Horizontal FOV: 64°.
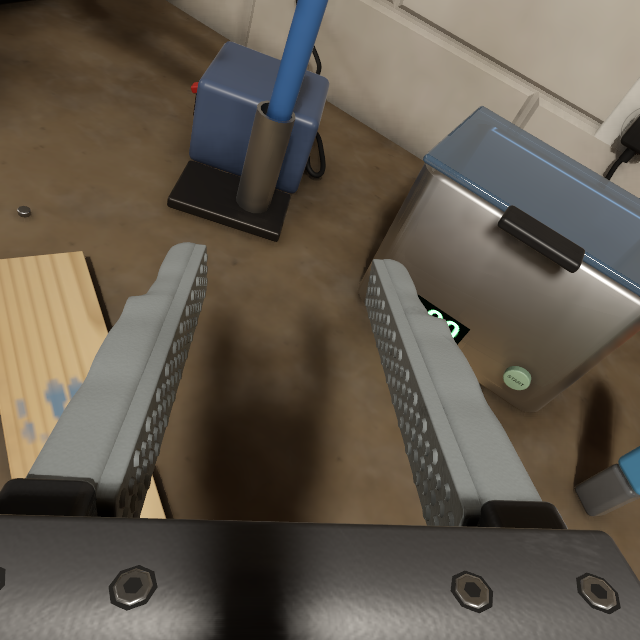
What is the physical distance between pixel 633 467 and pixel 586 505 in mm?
57

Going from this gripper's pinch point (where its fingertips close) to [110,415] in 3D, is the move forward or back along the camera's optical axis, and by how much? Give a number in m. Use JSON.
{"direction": "back", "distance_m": 0.079}

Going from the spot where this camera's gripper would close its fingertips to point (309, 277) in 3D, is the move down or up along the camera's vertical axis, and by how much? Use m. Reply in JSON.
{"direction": "up", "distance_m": 0.025}

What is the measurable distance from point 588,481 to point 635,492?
0.128 ft

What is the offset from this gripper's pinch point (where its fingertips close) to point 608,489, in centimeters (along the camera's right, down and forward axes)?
(22.9, 14.3, 21.6)

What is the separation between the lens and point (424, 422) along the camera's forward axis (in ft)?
0.332

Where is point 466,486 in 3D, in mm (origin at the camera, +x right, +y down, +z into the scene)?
(24, 28, 85)

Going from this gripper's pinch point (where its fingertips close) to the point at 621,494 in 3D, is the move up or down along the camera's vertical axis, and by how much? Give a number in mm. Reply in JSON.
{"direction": "down", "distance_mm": 144}

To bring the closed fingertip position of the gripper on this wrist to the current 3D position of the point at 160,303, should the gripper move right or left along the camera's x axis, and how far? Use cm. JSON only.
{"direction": "left", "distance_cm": 2.9}

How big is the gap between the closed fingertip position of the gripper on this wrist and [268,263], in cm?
31.0

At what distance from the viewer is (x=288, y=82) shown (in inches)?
15.84

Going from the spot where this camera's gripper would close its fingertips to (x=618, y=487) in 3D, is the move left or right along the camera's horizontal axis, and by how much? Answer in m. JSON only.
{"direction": "right", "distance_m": 0.232}

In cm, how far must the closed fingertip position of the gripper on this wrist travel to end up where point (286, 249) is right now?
33.1

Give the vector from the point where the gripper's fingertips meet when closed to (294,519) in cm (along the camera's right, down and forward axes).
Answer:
(-0.6, 14.5, 16.3)

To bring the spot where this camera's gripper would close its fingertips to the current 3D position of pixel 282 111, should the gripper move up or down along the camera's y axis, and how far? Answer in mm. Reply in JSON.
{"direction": "up", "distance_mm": 158}

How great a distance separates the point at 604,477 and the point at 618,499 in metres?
0.017

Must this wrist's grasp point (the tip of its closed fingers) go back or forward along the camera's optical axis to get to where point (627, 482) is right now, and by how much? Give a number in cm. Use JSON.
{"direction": "forward", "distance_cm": 20.5}

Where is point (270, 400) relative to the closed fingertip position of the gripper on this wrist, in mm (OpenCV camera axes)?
(-27, 76, 214)

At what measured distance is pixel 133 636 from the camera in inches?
1.92

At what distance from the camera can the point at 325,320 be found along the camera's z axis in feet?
1.475
